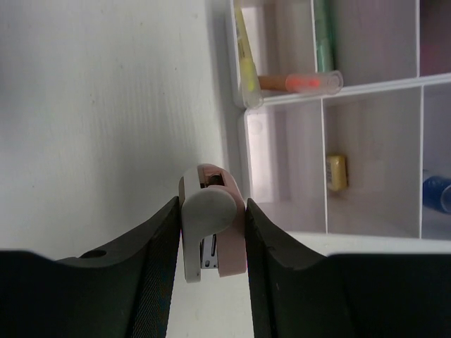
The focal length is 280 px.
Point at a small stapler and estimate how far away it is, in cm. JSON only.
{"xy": [212, 203], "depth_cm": 12.4}
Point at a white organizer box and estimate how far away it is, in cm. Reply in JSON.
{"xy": [387, 121], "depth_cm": 18.7}
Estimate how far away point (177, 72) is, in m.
0.257
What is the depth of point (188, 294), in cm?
28.9
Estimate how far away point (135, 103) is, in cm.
25.9
